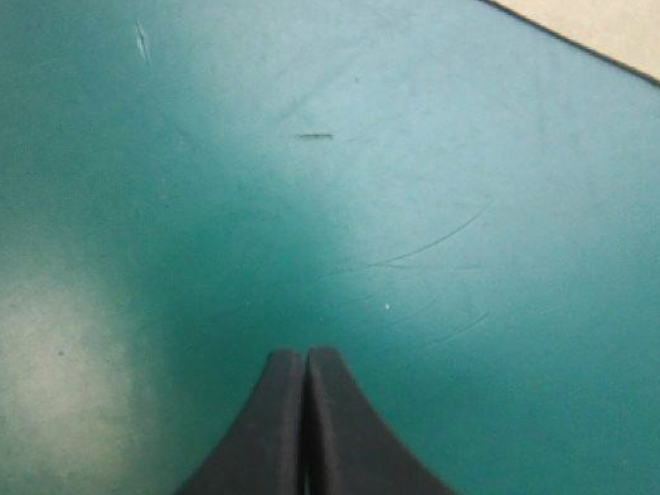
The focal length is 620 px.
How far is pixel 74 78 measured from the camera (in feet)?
0.473

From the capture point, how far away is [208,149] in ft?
0.487

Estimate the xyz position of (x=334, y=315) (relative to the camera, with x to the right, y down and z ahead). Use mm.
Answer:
(1, 17, 154)

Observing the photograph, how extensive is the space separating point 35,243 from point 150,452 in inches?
2.27

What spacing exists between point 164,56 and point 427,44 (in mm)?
63

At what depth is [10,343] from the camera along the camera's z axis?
5.80 inches

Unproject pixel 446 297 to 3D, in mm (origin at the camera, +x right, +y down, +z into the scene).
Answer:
(29, 12, 156)

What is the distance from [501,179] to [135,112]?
9.0cm

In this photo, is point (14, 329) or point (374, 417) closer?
point (374, 417)

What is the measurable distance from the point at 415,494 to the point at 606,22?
13.1cm

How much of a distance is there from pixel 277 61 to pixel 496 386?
97mm

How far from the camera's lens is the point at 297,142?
15.0cm

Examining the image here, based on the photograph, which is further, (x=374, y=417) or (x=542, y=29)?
(x=542, y=29)

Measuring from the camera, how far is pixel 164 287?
15.0 cm

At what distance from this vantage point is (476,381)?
0.520ft

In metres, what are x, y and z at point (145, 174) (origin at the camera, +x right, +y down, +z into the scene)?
(-0.044, -0.018, 0.147)

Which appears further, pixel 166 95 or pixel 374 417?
pixel 166 95

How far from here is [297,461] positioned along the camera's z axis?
0.086 m

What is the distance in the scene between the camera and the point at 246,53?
14.8cm

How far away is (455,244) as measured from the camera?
15.6 centimetres

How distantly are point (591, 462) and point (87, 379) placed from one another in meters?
0.126
